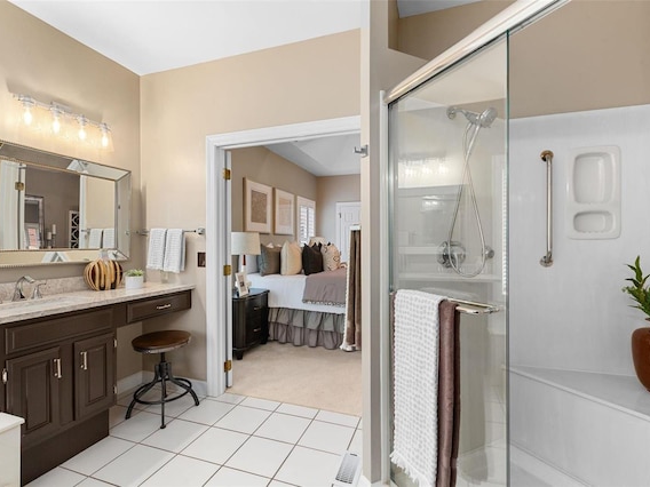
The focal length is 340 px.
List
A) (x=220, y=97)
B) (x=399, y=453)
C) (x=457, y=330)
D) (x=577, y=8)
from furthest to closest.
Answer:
(x=220, y=97) > (x=577, y=8) > (x=399, y=453) > (x=457, y=330)

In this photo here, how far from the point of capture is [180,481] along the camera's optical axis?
1.77 meters

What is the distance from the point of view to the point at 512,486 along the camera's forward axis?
1.75 meters

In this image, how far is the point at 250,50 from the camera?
2.66m

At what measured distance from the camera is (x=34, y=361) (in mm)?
1739

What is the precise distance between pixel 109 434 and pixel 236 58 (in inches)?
112

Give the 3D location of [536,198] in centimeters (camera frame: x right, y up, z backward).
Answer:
(135, 29, -223)

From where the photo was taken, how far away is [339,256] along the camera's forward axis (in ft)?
16.5

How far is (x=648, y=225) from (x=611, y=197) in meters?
0.23

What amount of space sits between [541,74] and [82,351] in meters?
3.23

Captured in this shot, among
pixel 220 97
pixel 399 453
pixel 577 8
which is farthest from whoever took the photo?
pixel 220 97

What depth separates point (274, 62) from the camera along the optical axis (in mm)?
2613

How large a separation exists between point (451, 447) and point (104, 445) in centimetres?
207

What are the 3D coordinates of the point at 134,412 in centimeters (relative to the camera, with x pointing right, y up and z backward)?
(-143, -126, -253)

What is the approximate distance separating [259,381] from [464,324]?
90.2 inches

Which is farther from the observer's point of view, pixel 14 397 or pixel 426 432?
pixel 14 397

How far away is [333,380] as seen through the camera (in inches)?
123

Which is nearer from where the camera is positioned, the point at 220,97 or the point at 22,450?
the point at 22,450

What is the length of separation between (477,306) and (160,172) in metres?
2.74

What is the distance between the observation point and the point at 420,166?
159 cm

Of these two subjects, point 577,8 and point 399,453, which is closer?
point 399,453

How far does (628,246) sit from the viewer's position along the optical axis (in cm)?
203

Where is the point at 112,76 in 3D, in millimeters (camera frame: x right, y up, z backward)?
(-1738, 1371, -2758)
